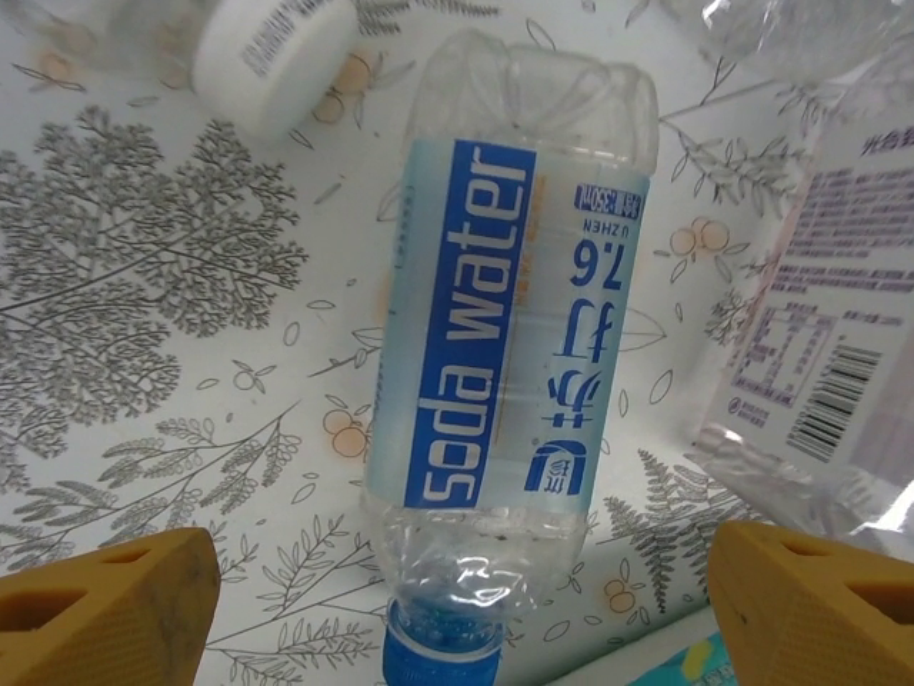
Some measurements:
What is the separation between the fingertips and the bottle seen at (531, 142)? (Unit: inches) Roughly is fine. Write numbers in words.
Answer:
Three inches
